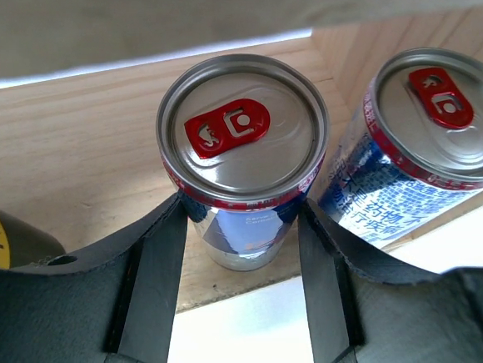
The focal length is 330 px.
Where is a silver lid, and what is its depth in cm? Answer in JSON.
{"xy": [478, 149], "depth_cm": 9.8}
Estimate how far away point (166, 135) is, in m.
0.10
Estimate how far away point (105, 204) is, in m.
0.22
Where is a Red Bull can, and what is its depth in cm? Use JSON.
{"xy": [435, 133], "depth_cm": 10.0}
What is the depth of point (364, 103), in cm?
11.2
